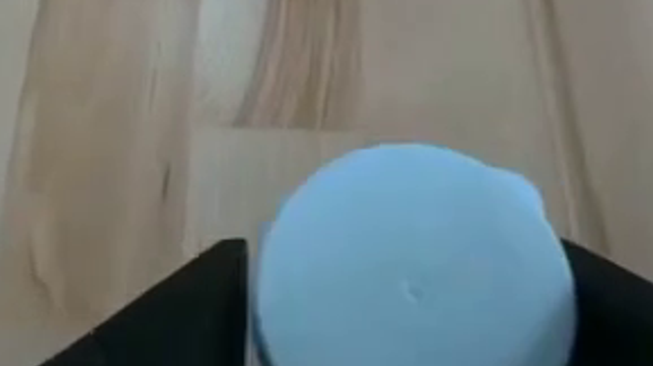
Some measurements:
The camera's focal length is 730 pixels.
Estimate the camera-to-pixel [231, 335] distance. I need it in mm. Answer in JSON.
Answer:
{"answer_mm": 92}
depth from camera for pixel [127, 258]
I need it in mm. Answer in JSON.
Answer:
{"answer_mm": 174}
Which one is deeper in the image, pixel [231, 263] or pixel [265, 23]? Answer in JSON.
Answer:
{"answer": "pixel [265, 23]"}
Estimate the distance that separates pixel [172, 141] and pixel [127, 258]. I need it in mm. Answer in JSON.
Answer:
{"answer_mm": 32}
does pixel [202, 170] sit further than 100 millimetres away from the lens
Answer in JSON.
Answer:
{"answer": true}
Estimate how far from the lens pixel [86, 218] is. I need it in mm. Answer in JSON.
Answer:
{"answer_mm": 177}
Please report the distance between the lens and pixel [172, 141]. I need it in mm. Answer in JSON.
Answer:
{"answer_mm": 187}
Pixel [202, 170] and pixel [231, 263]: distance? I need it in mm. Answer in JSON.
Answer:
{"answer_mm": 92}
